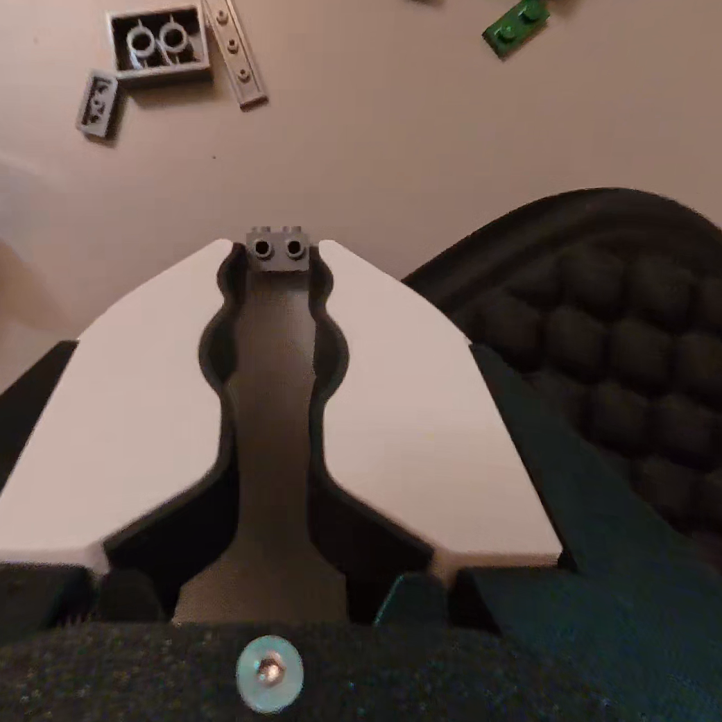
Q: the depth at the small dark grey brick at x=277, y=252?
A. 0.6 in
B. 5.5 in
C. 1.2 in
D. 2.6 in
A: B
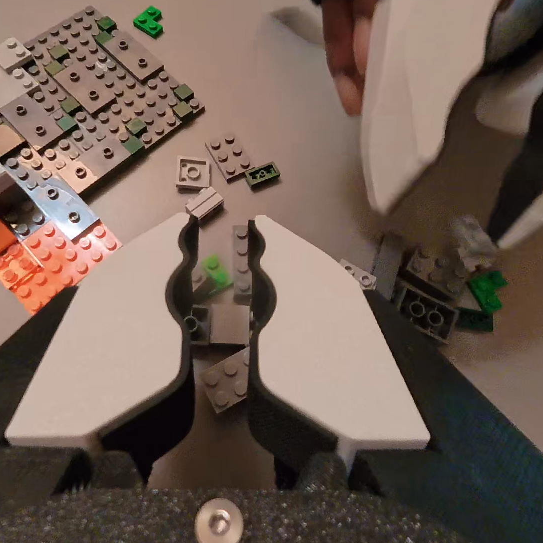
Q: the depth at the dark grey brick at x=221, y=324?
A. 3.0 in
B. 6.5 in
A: B
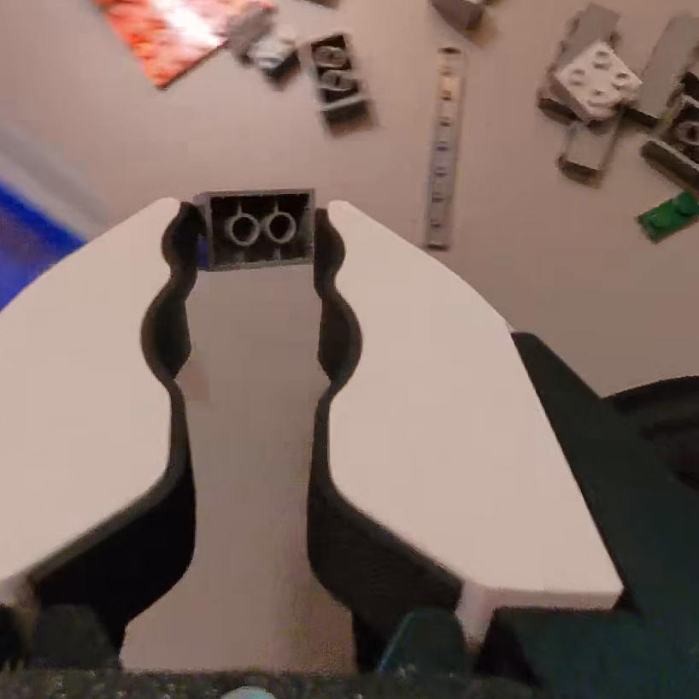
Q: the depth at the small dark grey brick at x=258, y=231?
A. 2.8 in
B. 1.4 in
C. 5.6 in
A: C
